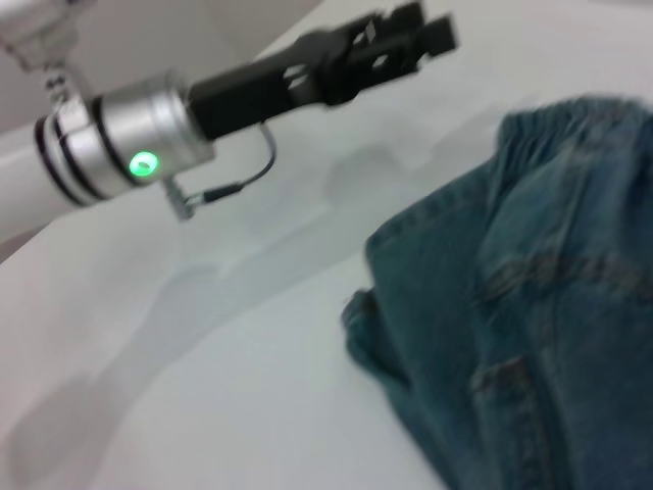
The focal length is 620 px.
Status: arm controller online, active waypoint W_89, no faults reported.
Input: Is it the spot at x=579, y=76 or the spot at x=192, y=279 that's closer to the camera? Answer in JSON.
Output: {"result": "spot at x=579, y=76"}
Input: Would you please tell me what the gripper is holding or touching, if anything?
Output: The gripper does not appear to be holding or touching anything.
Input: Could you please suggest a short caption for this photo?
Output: Robot arm beside crumpled denim
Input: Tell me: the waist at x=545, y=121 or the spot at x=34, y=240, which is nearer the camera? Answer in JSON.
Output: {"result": "waist at x=545, y=121"}
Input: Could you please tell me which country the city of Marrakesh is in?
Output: Marrakesh is in Morocco.
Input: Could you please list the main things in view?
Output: robot arm, black gripper, denim garment, white surface
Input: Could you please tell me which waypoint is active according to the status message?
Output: W_89
